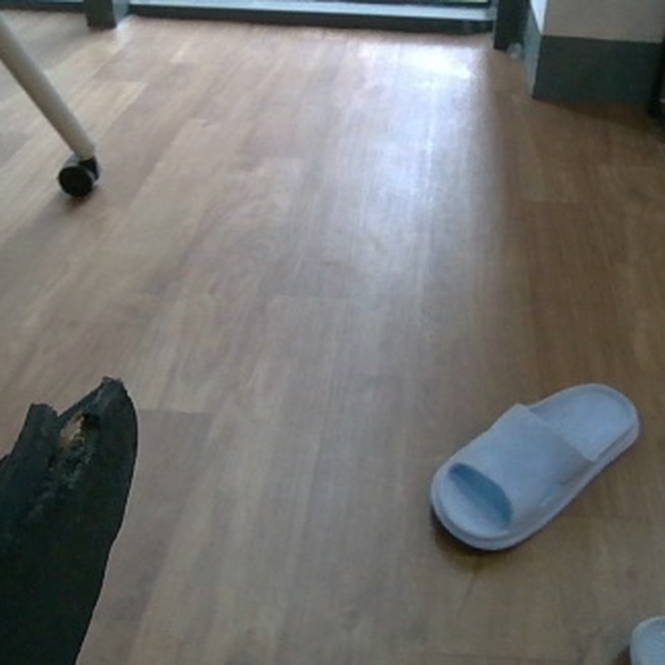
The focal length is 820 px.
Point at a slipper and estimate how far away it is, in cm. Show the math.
Location: (499, 491)
Edge pixels: (497, 419), (569, 500)
Span in pixels = sqrt((569 - 497)^2 + (500 - 419)^2) = 108 px
Real span: about 9.7 cm
Depth = focal length * real span / span in pixels = 820 * 9.7 / 108 = 73.6 cm
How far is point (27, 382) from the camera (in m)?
0.816
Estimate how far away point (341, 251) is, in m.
1.036
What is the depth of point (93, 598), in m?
0.090
